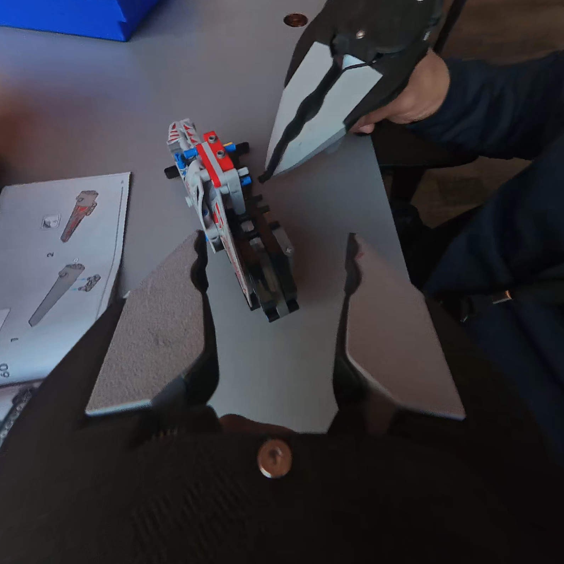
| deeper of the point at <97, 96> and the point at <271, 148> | the point at <97, 96> |
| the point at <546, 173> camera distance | 8.9 inches |
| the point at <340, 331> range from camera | 3.2 inches |
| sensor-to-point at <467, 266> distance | 10.6 inches |
